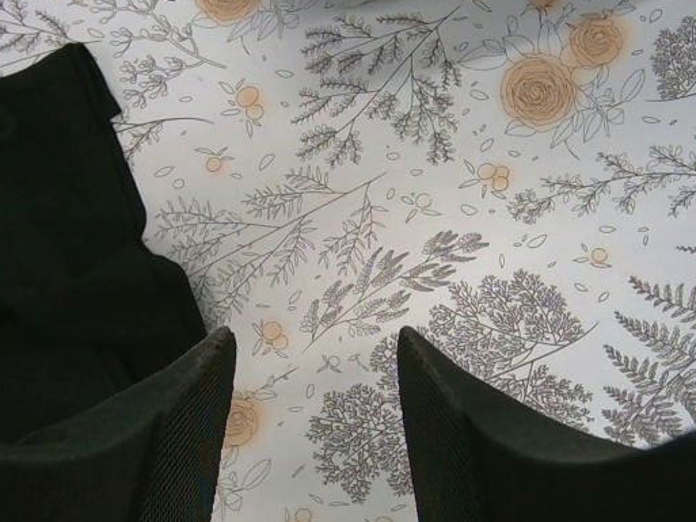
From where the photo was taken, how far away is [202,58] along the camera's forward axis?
29.9cm

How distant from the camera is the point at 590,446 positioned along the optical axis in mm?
74

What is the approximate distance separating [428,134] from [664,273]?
0.461ft

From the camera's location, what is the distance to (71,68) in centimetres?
29.0

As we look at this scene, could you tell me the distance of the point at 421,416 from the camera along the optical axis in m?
0.113

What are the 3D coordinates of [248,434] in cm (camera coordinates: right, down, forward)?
(-5.3, 9.2, 27.8)

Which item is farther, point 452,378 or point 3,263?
point 3,263

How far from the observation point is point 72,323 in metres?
0.248

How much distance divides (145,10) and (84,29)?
0.038 meters

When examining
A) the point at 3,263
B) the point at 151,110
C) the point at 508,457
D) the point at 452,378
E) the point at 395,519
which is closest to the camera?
the point at 508,457

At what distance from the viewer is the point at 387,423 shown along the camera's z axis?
0.908 ft

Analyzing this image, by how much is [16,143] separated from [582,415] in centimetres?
32.5

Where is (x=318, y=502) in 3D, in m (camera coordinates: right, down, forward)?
(-0.016, 0.126, 0.274)

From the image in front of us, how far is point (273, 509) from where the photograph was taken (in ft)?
0.900

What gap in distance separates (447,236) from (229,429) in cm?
15.4

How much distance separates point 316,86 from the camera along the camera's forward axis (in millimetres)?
295

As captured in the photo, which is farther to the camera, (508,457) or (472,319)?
(472,319)

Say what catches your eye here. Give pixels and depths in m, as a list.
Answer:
- tablecloth (315, 338): 0.282 m
